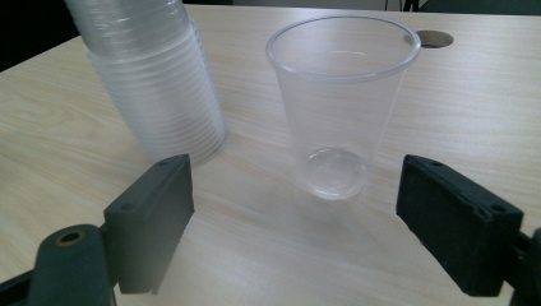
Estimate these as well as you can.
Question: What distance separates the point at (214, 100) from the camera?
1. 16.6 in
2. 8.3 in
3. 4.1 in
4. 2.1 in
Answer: 2

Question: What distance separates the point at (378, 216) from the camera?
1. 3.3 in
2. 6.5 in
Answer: 2

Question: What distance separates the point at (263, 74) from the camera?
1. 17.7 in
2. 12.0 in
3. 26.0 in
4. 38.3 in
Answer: 2

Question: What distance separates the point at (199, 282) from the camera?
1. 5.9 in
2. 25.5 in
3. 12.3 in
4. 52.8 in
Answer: 1

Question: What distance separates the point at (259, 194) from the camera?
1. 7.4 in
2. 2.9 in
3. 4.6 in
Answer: 1

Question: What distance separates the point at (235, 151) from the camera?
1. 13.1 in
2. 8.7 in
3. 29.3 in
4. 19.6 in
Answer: 2

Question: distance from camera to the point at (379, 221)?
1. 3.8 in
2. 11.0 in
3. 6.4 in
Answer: 3

